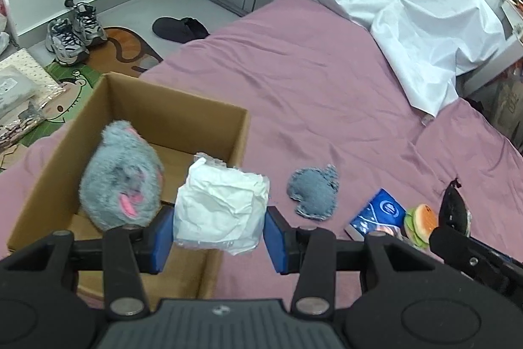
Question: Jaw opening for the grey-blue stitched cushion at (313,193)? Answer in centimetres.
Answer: 5.7

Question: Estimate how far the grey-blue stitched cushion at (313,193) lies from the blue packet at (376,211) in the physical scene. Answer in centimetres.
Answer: 8.1

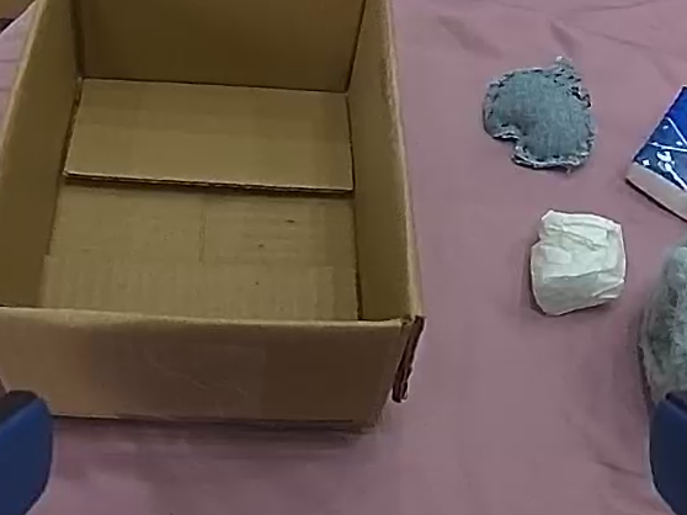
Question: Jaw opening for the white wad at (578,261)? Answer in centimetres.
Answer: 4.7

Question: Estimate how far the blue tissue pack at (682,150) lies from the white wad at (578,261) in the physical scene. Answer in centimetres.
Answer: 10.3

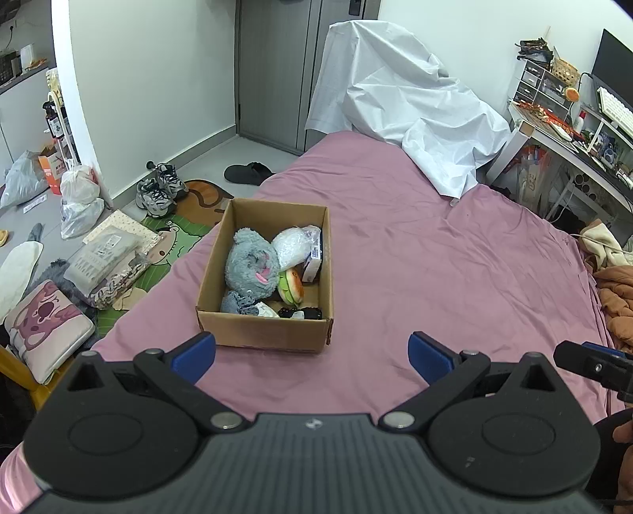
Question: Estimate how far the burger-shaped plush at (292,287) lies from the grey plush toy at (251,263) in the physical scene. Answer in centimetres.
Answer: 6.6

